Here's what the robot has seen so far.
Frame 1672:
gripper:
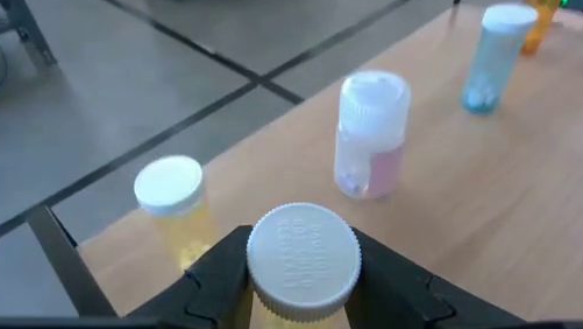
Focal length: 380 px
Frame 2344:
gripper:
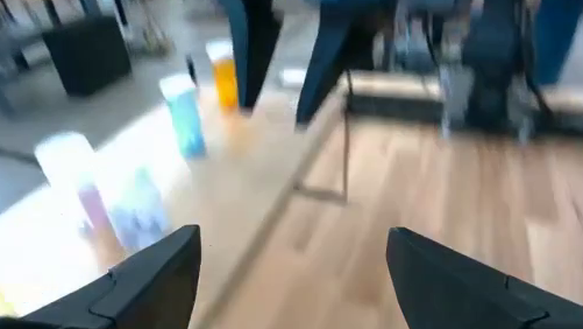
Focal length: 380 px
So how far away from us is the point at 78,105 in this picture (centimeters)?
300 cm
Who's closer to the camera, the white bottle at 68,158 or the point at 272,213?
the white bottle at 68,158
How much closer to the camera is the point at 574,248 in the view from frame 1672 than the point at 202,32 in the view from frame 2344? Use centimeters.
418 cm
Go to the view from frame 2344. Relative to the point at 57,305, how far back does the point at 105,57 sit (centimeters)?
312 cm
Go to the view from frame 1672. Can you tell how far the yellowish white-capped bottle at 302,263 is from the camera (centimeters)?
9 cm
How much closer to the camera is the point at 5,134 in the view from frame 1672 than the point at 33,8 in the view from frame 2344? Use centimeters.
152 cm
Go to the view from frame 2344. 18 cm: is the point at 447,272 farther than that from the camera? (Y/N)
N
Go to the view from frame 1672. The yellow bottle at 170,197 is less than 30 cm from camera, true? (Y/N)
Y
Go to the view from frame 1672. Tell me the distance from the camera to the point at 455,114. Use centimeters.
26 cm
